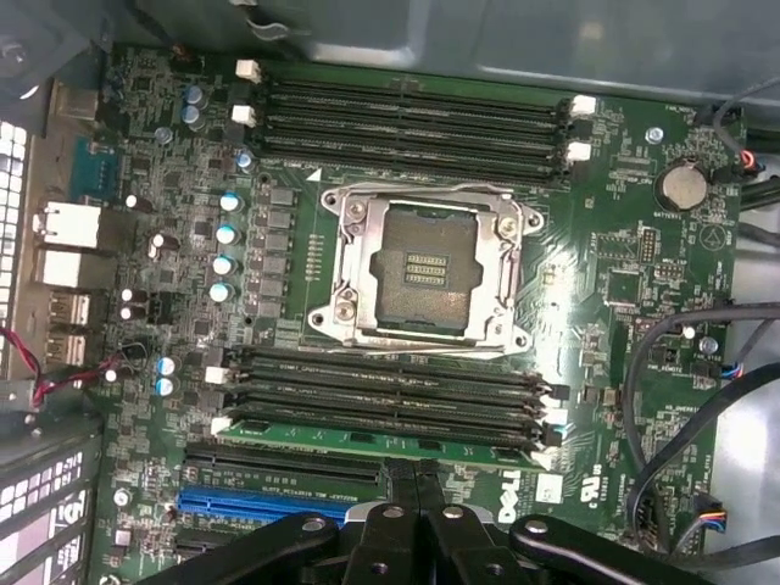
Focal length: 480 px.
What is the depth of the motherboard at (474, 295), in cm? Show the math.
Real span ≈ 29.1 cm
Edges: (110, 315), (730, 282)
Span in pixels = √((730 − 110)² + (315 − 282)²) = 621 px
Distance = focal length × real span / span in pixels = 480 × 29.1 / 621 = 22.5 cm
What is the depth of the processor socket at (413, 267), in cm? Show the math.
Real span ≈ 8.3 cm
Edges: (335, 265), (519, 272)
Span in pixels = √((519 − 335)² + (272 − 265)²) = 184 px
Distance = focal length × real span / span in pixels = 480 × 8.3 / 184 = 21.7 cm
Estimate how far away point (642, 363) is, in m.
0.22
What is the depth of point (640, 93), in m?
0.22
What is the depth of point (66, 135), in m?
0.20
